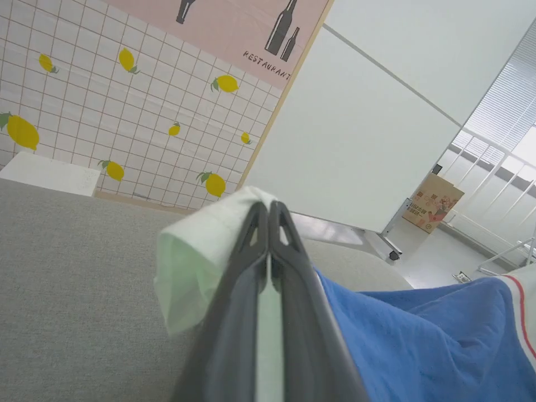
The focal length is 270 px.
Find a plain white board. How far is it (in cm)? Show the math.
Position in the image: (359, 138)
Endpoints: (296, 212), (391, 78)
Apparent span = sqrt((391 - 296)**2 + (212 - 78)**2) = 164 px
True span ~ 79.4 cm
Distance = focal length * true span / apparent span = 270 * 79.4 / 164 = 130.7 cm
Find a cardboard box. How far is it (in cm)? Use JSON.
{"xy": [436, 197], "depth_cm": 262.5}
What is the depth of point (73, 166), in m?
0.849
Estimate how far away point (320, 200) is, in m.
1.511
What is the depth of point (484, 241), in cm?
294.2
